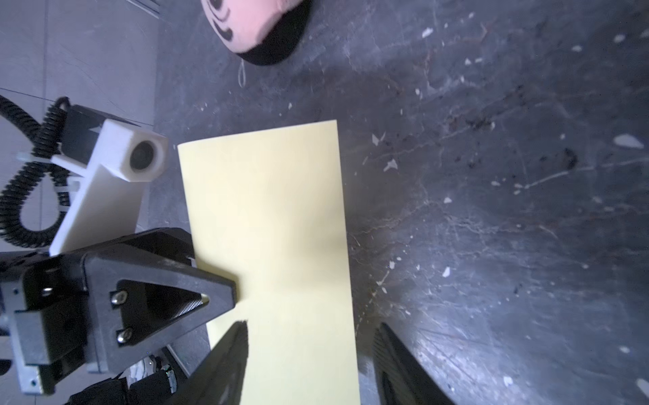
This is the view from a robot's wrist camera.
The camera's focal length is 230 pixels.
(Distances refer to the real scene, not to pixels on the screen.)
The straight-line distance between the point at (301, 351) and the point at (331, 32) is 251 mm.
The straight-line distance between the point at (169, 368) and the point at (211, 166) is 482 mm.
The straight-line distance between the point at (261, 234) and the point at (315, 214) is 33 mm.
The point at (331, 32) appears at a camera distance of 215 mm.
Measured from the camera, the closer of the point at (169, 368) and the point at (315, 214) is the point at (315, 214).
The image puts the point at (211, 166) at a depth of 129 mm.
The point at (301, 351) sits 141 mm from the camera.
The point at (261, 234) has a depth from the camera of 131 mm.
